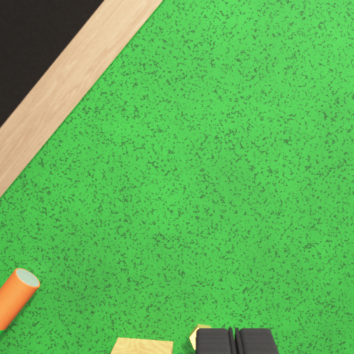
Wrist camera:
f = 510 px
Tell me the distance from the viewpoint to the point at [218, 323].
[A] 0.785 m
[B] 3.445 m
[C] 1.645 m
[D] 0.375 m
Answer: [D] 0.375 m
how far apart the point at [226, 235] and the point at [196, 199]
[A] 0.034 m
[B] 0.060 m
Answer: [A] 0.034 m
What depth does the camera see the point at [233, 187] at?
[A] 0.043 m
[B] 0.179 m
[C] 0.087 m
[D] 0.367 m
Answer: [D] 0.367 m
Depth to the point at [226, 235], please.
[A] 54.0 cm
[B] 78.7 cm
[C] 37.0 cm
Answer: [C] 37.0 cm
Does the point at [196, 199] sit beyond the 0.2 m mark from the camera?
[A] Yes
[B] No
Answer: [A] Yes
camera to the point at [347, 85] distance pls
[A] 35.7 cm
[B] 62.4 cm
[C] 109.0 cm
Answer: [A] 35.7 cm
